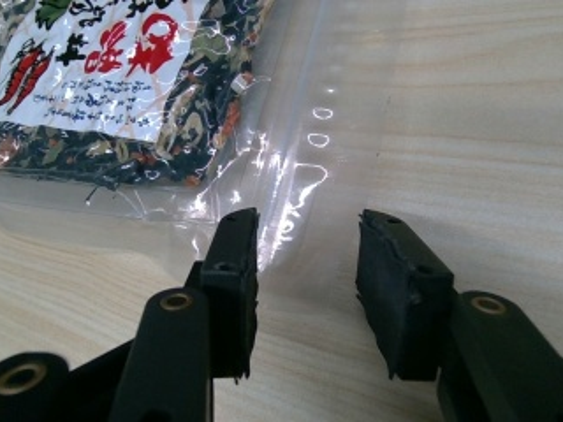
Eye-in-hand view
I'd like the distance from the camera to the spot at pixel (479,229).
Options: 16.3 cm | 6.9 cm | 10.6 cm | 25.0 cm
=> 10.6 cm
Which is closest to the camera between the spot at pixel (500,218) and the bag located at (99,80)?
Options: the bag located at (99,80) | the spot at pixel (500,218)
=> the spot at pixel (500,218)
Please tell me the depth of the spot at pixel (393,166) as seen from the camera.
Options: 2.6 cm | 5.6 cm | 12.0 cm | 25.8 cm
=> 12.0 cm
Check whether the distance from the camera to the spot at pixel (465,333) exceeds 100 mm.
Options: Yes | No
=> No
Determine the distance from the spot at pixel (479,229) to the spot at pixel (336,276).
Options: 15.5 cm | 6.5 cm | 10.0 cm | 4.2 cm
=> 4.2 cm
